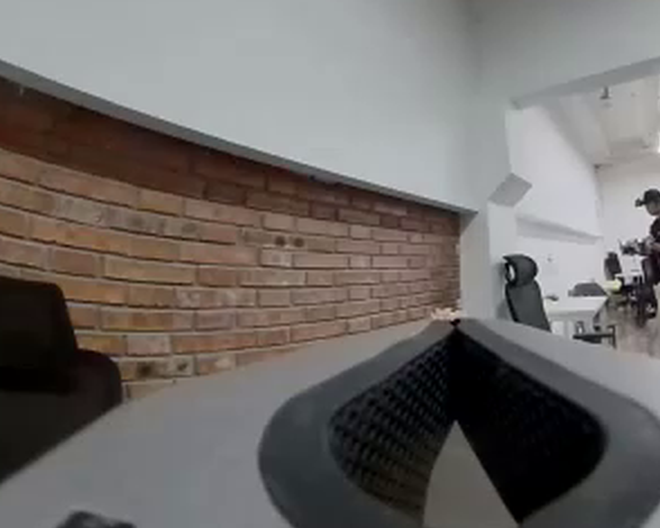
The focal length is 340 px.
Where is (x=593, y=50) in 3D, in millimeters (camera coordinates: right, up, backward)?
(1455, 1157, -1244)

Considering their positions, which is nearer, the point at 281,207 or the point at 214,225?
the point at 214,225

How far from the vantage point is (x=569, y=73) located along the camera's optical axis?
1.379 metres

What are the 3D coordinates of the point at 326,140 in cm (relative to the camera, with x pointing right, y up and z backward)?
(-2.5, 39.8, -109.2)

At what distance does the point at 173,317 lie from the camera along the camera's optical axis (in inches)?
37.74

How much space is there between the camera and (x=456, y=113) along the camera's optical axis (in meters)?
1.674

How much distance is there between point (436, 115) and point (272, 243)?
3.423ft

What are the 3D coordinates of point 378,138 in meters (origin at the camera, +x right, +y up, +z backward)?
(0.171, 0.481, -1.257)

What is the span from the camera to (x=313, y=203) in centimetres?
124.3

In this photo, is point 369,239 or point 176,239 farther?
point 369,239

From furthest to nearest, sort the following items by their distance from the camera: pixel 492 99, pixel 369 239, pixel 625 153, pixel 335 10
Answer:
pixel 625 153, pixel 492 99, pixel 369 239, pixel 335 10

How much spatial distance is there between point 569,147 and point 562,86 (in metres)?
2.961

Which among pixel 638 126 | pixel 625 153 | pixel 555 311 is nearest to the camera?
pixel 555 311

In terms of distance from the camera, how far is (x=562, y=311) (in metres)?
2.060

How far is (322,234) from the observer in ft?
4.170

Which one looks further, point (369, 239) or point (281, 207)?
point (369, 239)

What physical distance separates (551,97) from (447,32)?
2.684 feet

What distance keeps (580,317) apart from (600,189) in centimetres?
484.6

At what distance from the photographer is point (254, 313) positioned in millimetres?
1111

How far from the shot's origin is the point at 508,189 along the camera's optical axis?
1.780 metres

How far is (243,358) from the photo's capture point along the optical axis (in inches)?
42.74

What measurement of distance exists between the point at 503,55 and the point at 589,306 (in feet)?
6.432

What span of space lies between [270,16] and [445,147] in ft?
3.500
